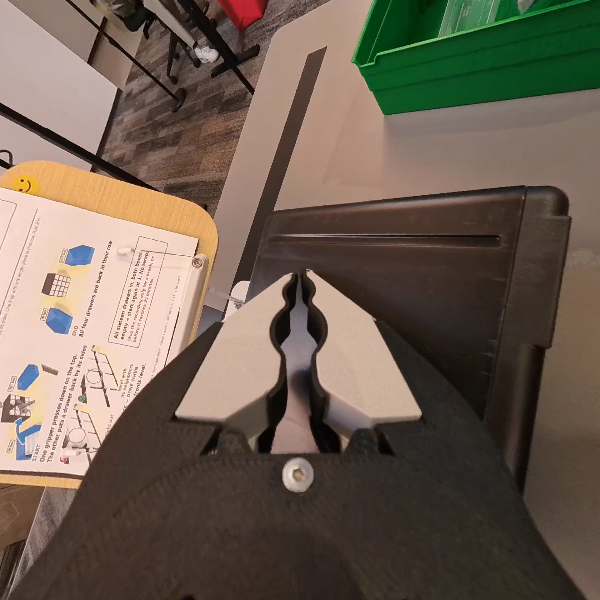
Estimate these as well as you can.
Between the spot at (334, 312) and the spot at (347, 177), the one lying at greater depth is the spot at (347, 177).
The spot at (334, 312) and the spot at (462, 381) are 6 centimetres apart.
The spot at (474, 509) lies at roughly 5 centimetres from the camera.
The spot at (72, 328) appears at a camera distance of 28 centimetres.
